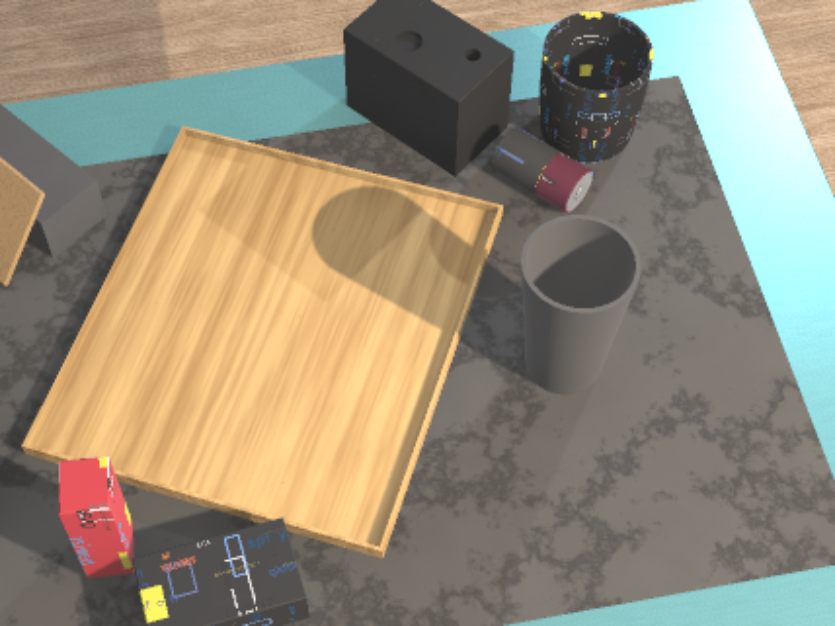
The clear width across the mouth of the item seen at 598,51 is 3 inches.
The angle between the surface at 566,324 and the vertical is 5°.
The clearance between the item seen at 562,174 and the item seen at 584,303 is 3 inches.
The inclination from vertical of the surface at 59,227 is 0°.
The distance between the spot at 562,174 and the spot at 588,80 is 4 inches.
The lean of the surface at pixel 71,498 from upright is 89°.
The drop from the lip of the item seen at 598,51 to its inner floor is 3 inches.
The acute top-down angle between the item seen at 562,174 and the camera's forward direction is 53°.
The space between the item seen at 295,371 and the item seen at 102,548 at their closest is 1 inch.
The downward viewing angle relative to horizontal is 57°.
